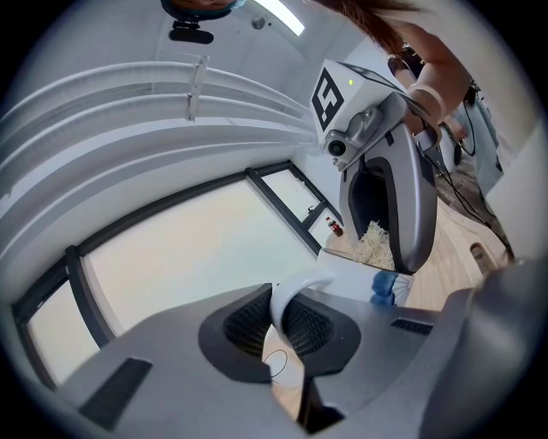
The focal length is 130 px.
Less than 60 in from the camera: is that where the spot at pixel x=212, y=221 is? yes
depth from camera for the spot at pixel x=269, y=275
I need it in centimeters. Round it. 94 cm
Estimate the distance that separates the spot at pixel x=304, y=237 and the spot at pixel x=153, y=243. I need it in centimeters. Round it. 117 cm
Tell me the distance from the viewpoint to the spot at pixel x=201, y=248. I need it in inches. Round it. 33 in
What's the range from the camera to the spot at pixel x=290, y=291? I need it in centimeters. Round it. 8 cm
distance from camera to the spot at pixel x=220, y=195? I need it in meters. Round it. 1.11 m
